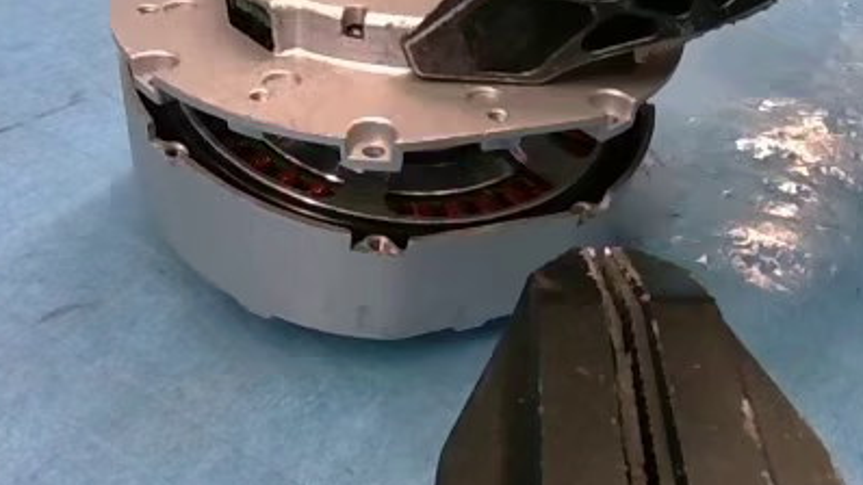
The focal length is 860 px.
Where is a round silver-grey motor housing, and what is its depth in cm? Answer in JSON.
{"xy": [365, 200], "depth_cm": 12.2}
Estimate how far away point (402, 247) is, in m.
0.124
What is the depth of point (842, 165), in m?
0.201
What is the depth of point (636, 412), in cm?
7.0
